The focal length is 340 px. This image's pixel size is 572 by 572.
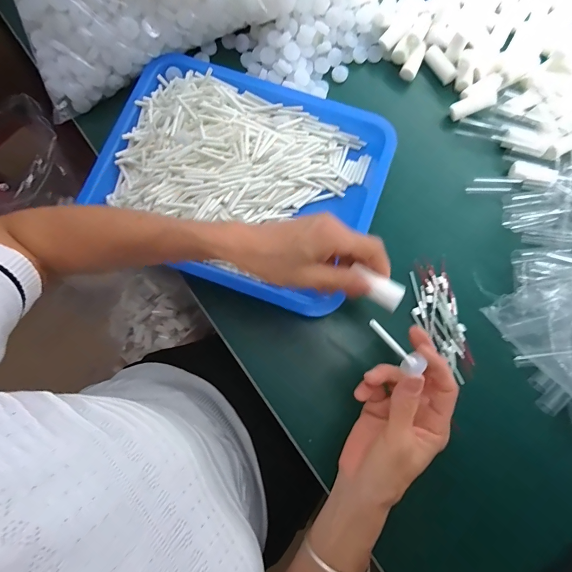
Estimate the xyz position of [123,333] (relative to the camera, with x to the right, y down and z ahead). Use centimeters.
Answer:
(-47.6, 13.9, 99.7)

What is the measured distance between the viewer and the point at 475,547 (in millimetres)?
396

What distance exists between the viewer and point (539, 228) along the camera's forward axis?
1.271 feet

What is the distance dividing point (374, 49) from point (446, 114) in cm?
13.4

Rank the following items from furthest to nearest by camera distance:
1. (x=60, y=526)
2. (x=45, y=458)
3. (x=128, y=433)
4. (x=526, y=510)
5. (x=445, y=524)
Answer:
(x=445, y=524), (x=526, y=510), (x=128, y=433), (x=45, y=458), (x=60, y=526)

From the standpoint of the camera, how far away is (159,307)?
3.102 ft

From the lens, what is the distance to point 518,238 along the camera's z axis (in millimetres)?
416

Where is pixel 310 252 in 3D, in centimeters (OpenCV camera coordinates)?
(2.0, -2.7, 27.4)

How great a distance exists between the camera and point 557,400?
355 mm

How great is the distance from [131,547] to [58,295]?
518mm

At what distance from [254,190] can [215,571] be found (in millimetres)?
360

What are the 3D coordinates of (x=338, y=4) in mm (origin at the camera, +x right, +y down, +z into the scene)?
(67, -359, 431)

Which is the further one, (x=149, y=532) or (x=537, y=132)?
(x=537, y=132)

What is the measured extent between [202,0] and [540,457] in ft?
2.174

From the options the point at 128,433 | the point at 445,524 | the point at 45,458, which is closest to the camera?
the point at 45,458

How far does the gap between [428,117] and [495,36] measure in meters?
0.132

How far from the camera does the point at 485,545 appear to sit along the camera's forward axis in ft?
1.280

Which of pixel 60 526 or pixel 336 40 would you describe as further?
pixel 336 40

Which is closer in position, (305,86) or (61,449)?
(61,449)

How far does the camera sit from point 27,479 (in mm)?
196

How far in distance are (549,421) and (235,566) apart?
371mm

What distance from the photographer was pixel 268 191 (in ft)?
1.339

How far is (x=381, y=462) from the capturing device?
261mm
